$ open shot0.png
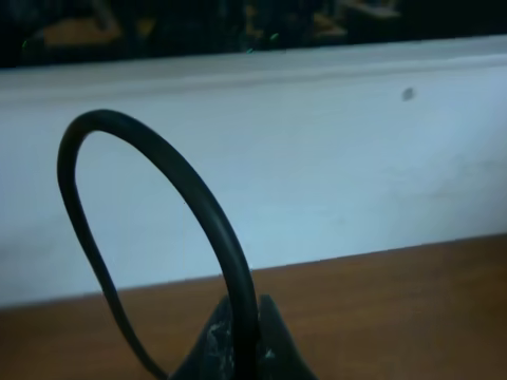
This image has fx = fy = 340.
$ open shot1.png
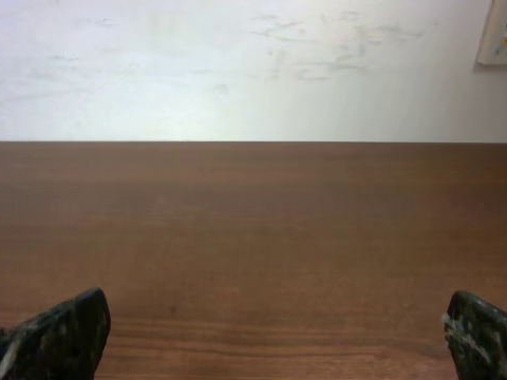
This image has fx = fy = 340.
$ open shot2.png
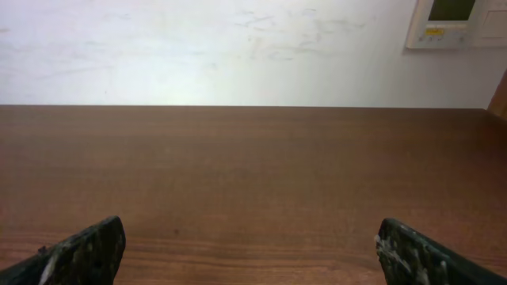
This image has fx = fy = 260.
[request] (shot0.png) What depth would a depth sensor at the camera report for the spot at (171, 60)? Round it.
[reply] Roughly 48cm.
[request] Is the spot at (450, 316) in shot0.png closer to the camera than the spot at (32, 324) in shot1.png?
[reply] No.
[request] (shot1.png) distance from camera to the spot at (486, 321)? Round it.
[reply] Roughly 7cm.
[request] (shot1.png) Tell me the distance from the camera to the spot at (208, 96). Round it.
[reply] Roughly 59cm.
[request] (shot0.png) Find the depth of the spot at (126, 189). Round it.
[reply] Roughly 51cm.
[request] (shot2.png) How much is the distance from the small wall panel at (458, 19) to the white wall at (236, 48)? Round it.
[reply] Roughly 45cm.
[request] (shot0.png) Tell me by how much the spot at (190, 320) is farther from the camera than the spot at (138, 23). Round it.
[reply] Roughly 10cm.
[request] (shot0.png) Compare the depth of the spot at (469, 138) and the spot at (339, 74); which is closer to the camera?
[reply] The spot at (339, 74).
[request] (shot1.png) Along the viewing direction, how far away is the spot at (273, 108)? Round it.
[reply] Roughly 59cm.
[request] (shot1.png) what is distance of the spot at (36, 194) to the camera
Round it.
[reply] Roughly 49cm.
